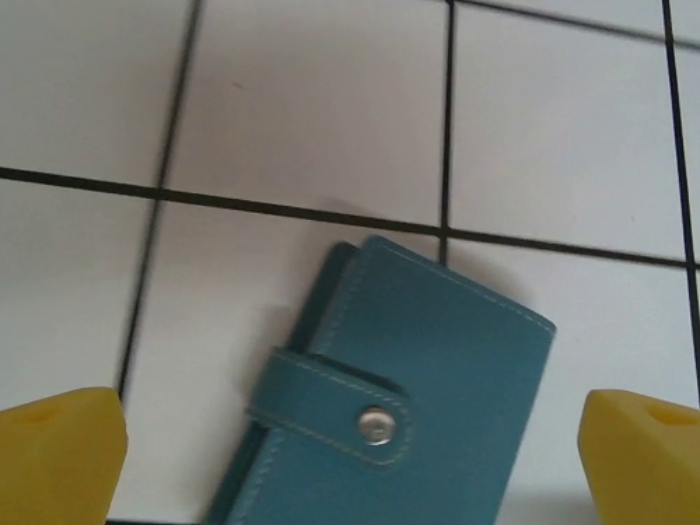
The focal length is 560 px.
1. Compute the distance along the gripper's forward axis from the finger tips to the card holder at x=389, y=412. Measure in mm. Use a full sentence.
The approach depth from the fingertips to the card holder is about 45 millimetres.
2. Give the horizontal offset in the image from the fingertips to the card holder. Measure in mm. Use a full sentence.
The side offset from the fingertips to the card holder works out to 11 millimetres right.
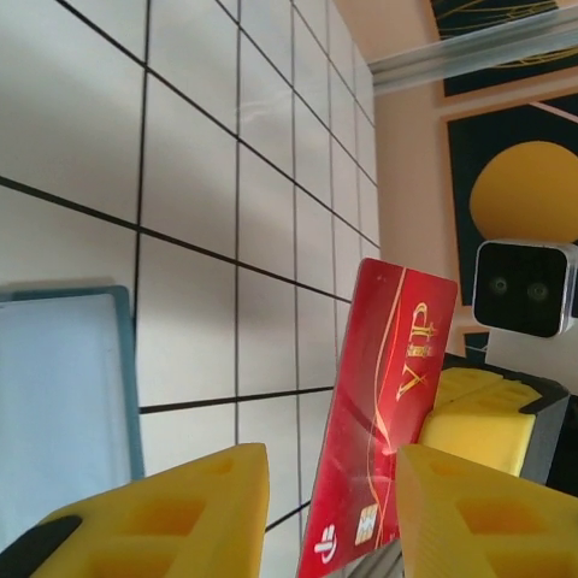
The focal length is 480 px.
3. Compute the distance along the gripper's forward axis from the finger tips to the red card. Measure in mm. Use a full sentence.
The approach depth from the fingertips to the red card is about 46 millimetres.
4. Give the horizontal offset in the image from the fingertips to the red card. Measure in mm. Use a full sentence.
The side offset from the fingertips to the red card works out to 19 millimetres right.
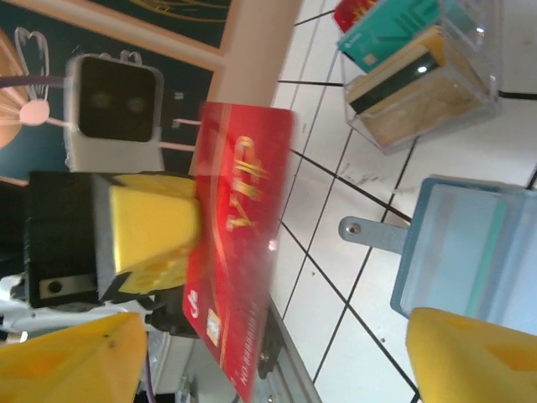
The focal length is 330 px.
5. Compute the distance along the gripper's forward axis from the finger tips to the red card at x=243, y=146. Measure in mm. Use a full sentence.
The approach depth from the fingertips to the red card at x=243, y=146 is about 26 millimetres.
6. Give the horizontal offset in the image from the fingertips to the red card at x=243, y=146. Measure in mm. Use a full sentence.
The side offset from the fingertips to the red card at x=243, y=146 works out to 9 millimetres left.
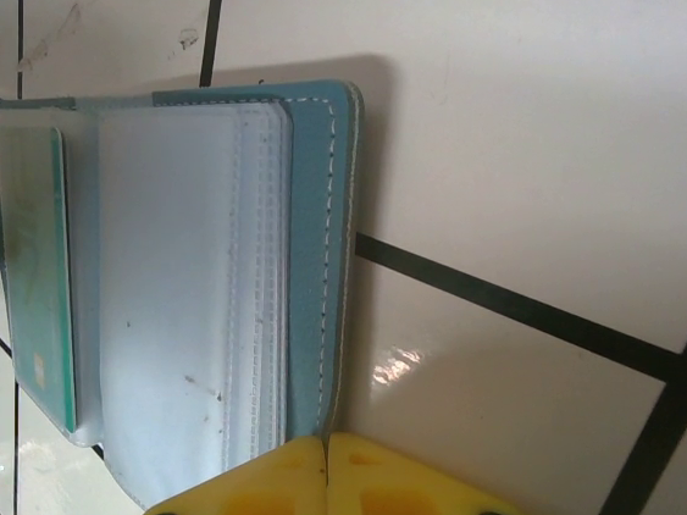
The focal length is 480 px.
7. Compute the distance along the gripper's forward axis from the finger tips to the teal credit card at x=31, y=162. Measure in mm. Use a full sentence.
The approach depth from the fingertips to the teal credit card is about 61 millimetres.
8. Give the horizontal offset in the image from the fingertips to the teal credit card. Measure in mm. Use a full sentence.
The side offset from the fingertips to the teal credit card works out to 79 millimetres left.
